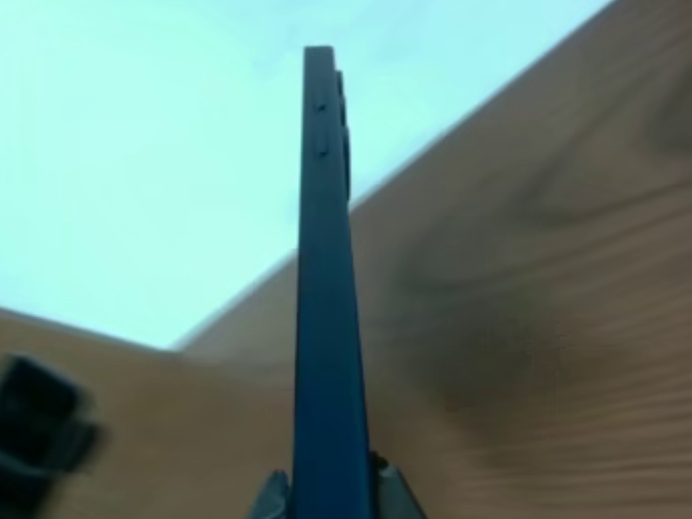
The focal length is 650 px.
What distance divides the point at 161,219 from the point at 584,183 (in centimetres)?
41.7

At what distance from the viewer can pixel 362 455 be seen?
0.250 feet

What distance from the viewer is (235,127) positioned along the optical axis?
50.6 centimetres

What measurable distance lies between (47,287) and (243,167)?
408mm

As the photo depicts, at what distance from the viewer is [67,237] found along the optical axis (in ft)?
2.269

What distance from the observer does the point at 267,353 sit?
0.652 metres

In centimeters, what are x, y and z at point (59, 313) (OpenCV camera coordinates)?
(-40.2, 7.6, 88.8)

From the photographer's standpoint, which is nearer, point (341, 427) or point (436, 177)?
point (341, 427)

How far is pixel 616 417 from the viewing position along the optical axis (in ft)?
0.963

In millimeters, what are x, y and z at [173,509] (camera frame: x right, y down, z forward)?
(-204, 296, 746)

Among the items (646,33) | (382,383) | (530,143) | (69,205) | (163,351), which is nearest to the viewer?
(646,33)

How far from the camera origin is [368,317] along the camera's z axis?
507mm

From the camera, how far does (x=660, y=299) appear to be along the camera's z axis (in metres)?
0.296

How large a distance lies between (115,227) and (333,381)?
628mm

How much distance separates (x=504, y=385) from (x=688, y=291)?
110 millimetres

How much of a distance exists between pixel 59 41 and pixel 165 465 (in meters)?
0.565

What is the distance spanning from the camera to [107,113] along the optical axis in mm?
505

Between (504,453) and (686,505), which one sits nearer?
(686,505)

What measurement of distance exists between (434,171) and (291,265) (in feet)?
0.749

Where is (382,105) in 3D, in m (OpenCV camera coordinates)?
(0.025, -0.109, 0.470)

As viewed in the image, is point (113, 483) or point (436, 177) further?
point (113, 483)

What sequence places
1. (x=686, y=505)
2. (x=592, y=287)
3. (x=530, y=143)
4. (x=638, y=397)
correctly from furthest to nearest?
(x=530, y=143)
(x=592, y=287)
(x=638, y=397)
(x=686, y=505)

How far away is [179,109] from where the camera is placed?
0.493 meters
